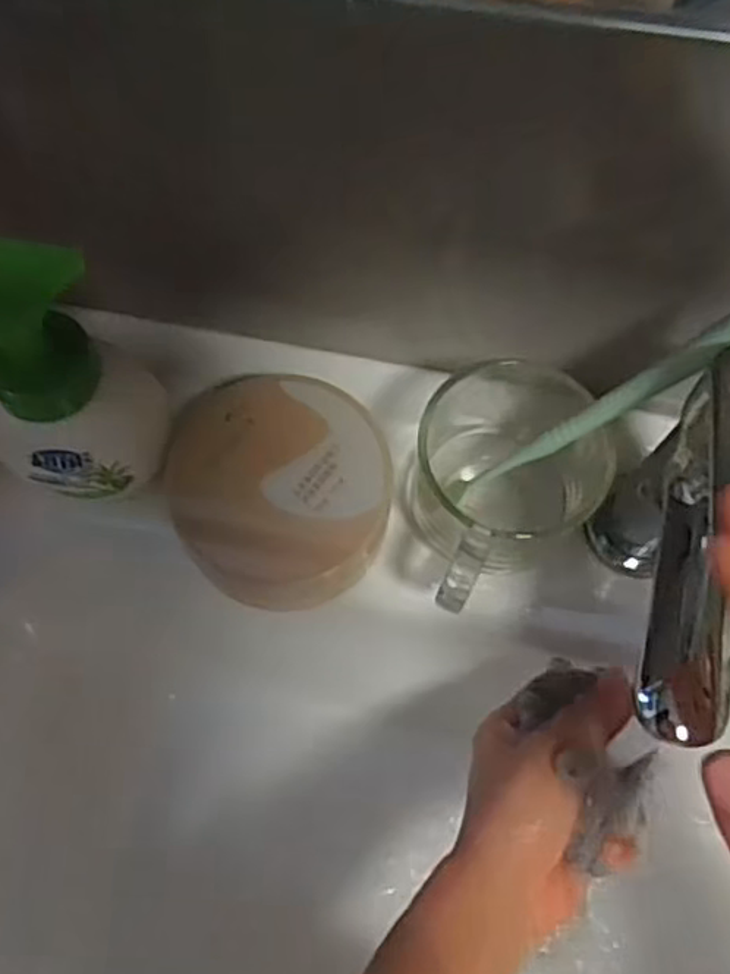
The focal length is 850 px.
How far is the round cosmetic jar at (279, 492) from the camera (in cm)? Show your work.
Opposite edges: (279, 373), (279, 611)
Real span ≈ 11.5 cm
Span in the image = 611 - 373 = 238 px
Distance = focal length × real span / span in the image = 850 × 11.5 / 238 = 41.1 cm
